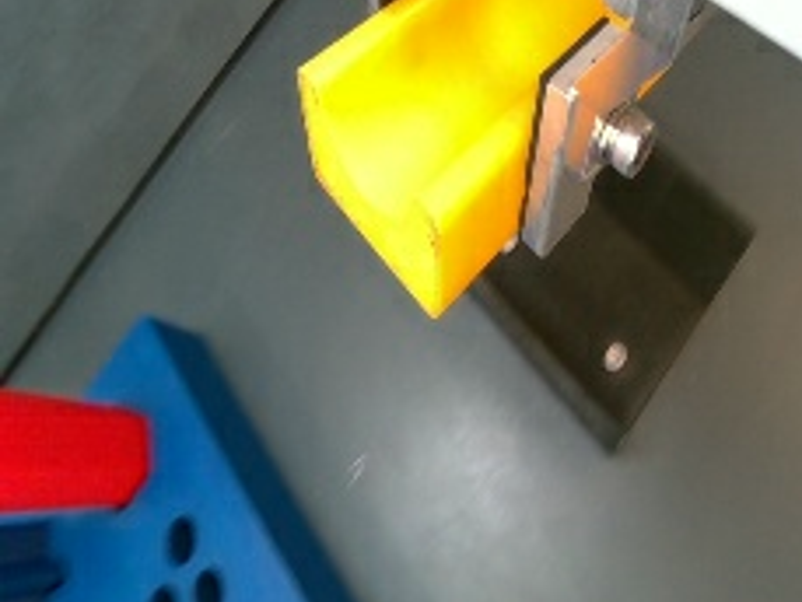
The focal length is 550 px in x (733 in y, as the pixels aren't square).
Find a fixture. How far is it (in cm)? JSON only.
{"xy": [632, 323], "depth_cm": 29.0}
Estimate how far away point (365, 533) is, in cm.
30.9
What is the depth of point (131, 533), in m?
0.291
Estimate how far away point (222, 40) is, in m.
0.396
